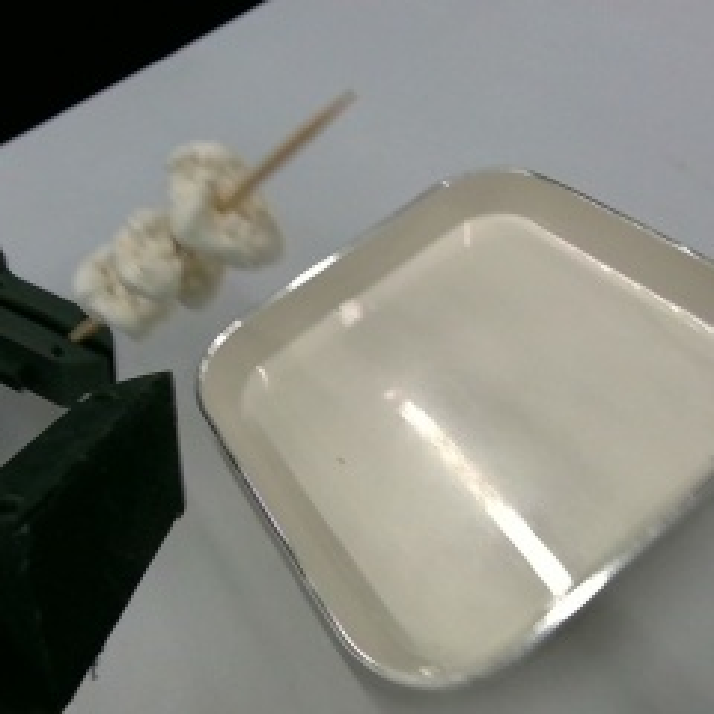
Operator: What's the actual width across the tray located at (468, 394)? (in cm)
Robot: 15.0 cm
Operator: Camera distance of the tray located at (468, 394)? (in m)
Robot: 0.207 m
